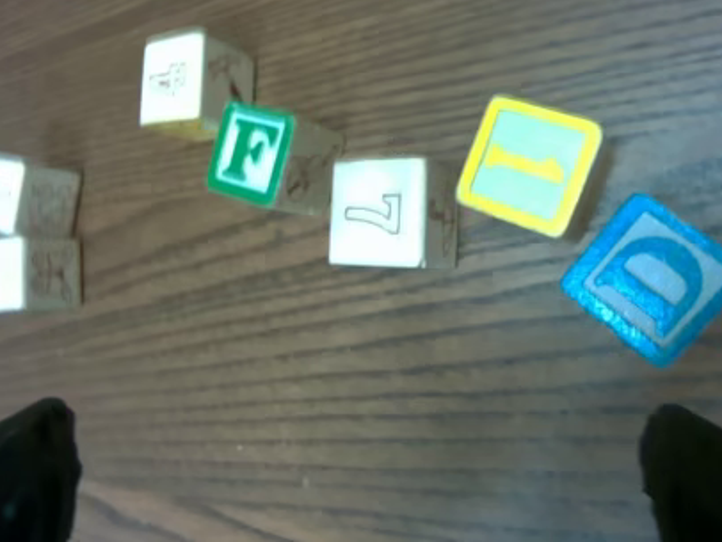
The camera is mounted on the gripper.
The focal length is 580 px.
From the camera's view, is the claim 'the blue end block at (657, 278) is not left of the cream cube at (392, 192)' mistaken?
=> No.
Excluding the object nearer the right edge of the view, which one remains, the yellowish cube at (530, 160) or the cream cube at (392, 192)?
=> The cream cube.
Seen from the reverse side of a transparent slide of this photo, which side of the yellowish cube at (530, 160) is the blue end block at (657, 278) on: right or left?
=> Left.
